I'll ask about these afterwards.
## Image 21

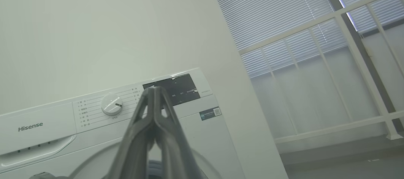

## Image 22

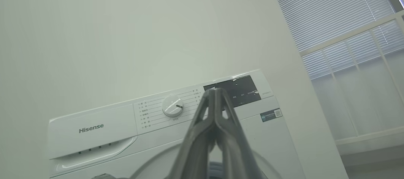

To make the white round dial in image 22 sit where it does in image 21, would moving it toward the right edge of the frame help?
No.
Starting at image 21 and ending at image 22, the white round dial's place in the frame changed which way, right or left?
Right.
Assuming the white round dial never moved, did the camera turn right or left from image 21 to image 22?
Left.
